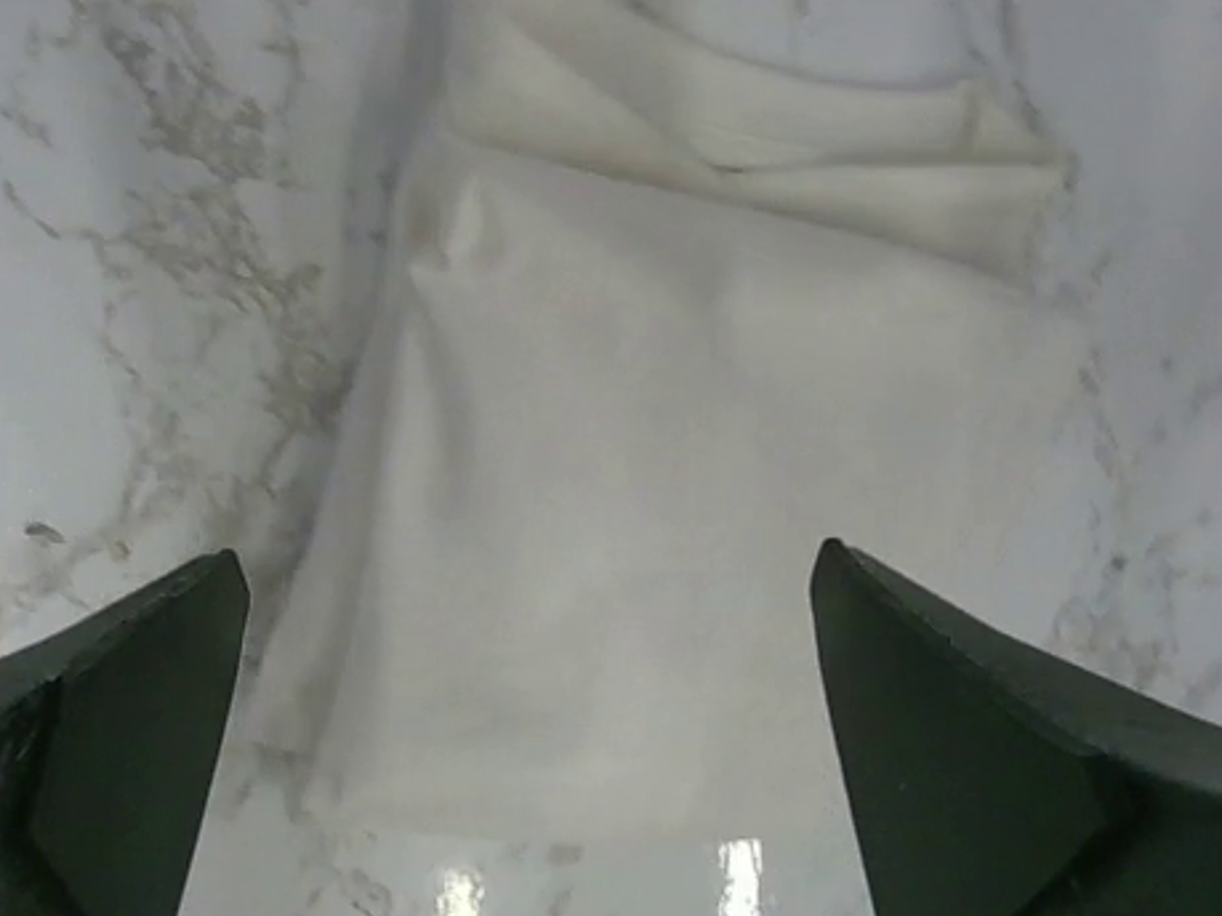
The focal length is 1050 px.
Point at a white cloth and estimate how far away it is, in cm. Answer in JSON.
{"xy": [634, 390], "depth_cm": 26.8}
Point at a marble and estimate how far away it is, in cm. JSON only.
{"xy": [49, 89], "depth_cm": 23.8}
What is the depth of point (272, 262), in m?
0.267
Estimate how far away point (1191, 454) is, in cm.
41.3
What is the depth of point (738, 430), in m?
0.283
